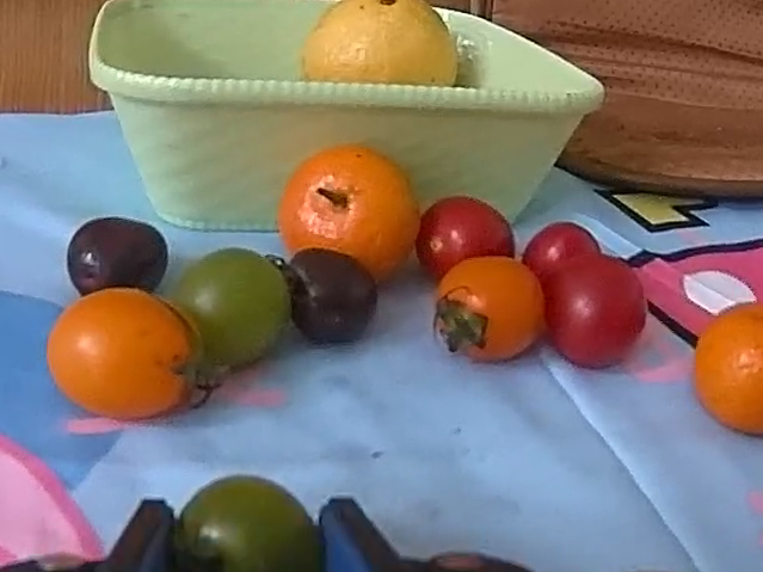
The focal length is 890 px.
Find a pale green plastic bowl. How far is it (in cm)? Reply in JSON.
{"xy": [226, 161], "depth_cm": 26.6}
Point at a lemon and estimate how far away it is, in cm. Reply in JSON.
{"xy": [381, 37], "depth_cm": 34.6}
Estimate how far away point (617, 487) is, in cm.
19.2
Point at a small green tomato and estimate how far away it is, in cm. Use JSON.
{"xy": [248, 551], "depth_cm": 14.0}
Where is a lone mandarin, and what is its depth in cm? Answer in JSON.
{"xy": [760, 368], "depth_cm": 19.6}
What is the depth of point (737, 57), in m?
0.465
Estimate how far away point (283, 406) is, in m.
0.211
